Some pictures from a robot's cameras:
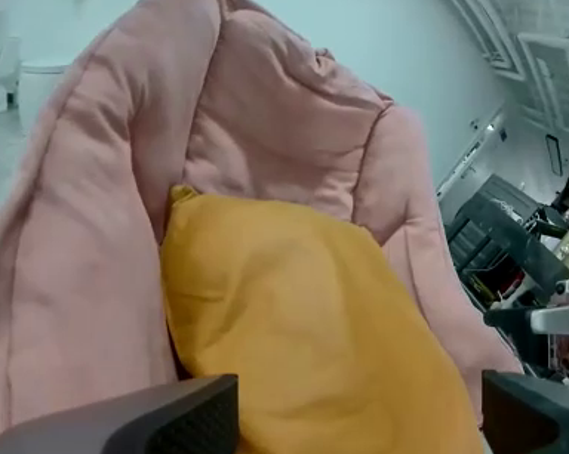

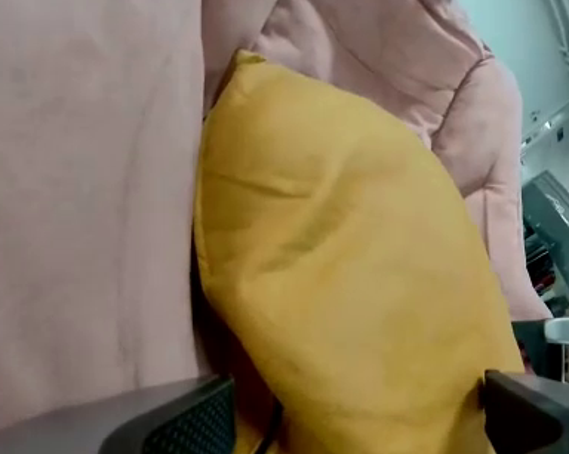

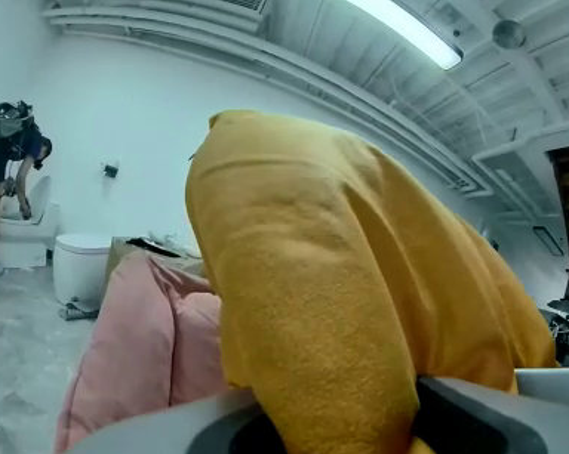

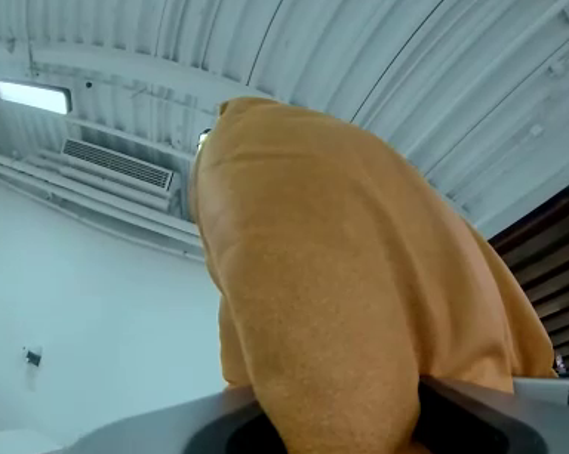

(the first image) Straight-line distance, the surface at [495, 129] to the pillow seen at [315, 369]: 3.96 m.
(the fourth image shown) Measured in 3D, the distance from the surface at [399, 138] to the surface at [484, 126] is 0.64 m.
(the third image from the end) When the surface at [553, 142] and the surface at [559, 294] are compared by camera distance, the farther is the surface at [553, 142].
